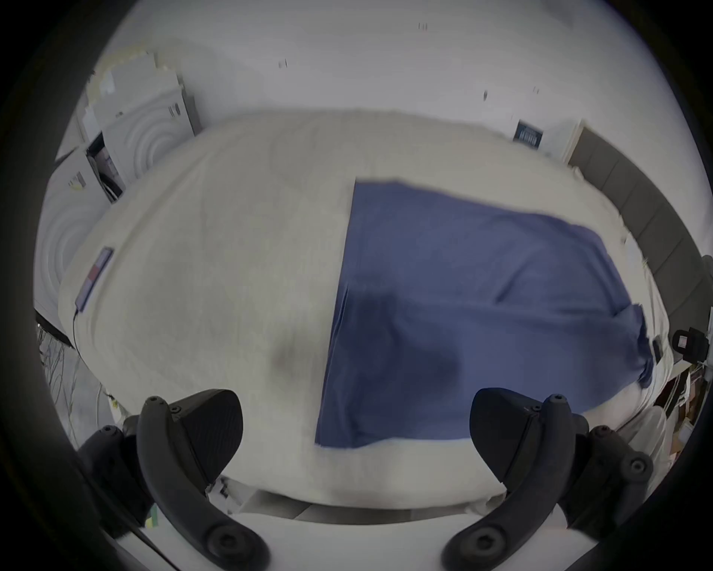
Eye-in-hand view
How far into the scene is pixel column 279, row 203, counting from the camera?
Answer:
Maybe 0.298 m.
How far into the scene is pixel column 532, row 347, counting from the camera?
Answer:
Maybe 0.182 m.
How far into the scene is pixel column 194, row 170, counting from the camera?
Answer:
Maybe 0.398 m.
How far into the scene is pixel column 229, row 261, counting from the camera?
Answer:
Maybe 0.238 m.
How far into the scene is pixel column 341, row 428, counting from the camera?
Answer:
Maybe 0.149 m.
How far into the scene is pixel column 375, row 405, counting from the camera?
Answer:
Maybe 0.159 m.
